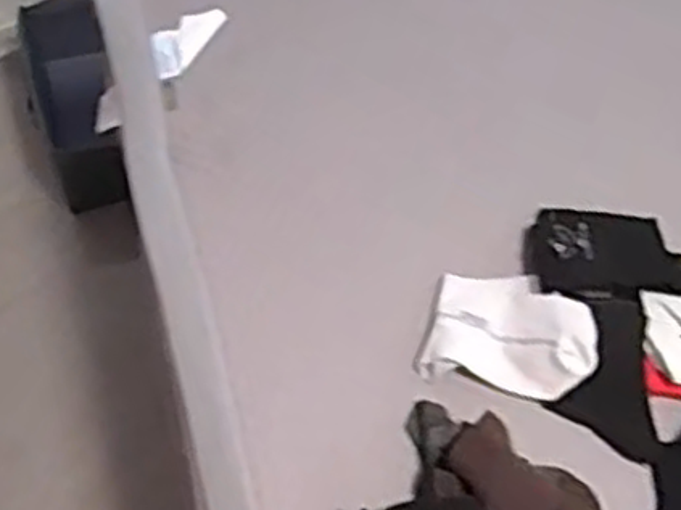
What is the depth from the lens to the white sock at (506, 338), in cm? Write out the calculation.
Edges: (416, 354), (598, 353)
Real size across the line of sight ≈ 16.2 cm
Size in the image = √((598 − 416)² + (354 − 353)²) = 182 px
Focal length ≈ 1000 px
Depth = focal length × real size / size in the image = 1000 × 16.2 / 182 = 89.0 cm
